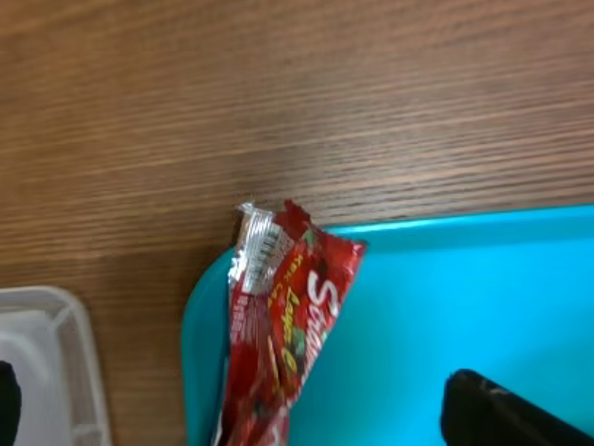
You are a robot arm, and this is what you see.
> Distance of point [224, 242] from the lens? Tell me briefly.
About 22.1cm from the camera.
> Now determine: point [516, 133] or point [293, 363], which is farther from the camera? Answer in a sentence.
I'd go with point [516, 133].
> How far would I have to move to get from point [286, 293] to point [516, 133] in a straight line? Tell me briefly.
roughly 13.3cm
